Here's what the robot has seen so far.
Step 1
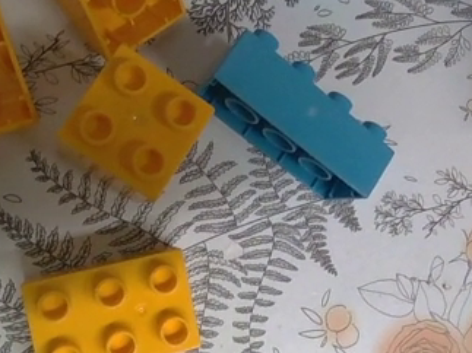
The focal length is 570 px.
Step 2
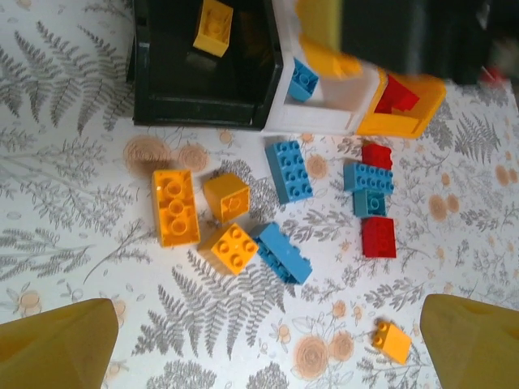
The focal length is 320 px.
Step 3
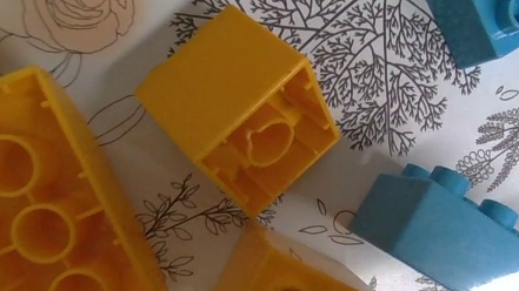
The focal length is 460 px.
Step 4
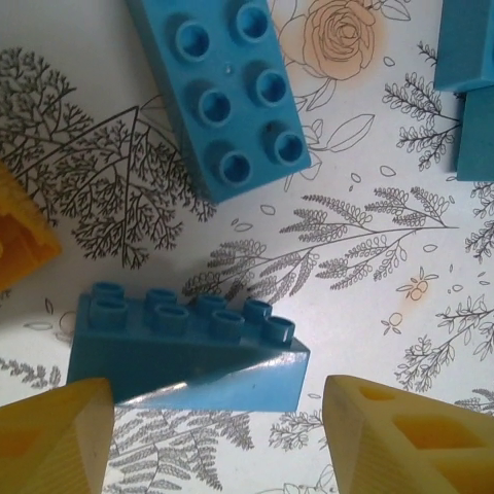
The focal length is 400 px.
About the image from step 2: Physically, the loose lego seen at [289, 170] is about 6.2 cm in length.
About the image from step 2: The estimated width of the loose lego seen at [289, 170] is 3.7 cm.
